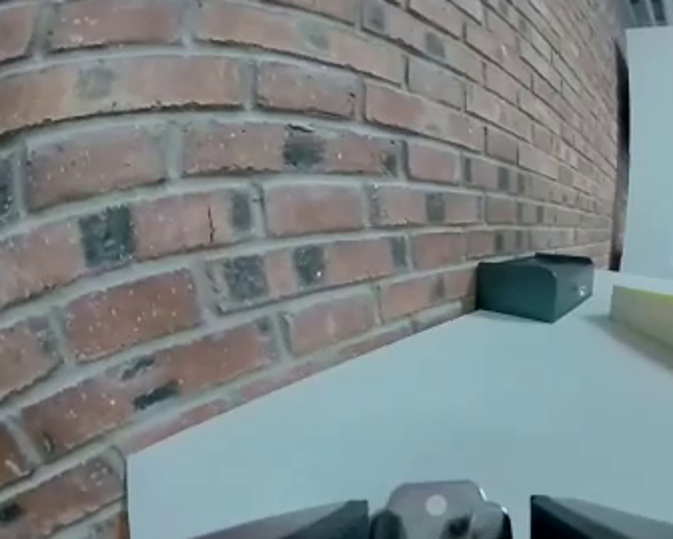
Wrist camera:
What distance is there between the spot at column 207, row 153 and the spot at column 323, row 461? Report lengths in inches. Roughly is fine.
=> 10
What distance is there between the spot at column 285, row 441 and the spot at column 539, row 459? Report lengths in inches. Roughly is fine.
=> 7
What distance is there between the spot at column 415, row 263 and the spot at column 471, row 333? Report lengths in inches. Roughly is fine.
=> 5
